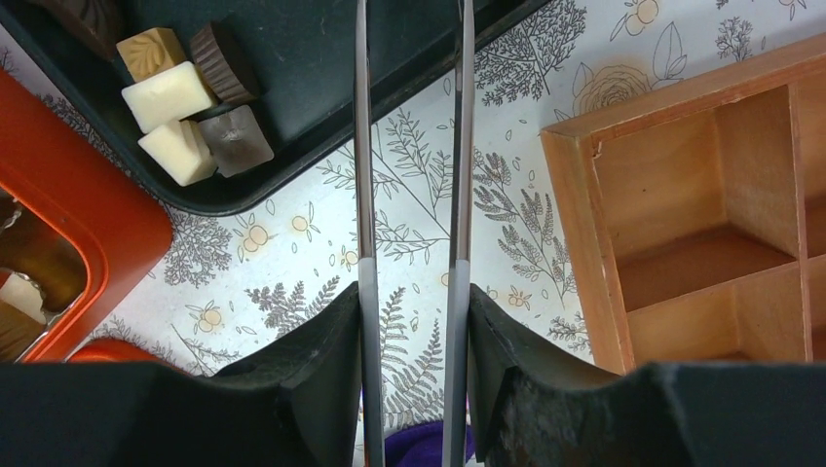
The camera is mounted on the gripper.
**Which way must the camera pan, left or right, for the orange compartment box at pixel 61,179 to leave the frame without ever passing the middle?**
Right.

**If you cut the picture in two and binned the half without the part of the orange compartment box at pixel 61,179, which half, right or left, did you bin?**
Right.

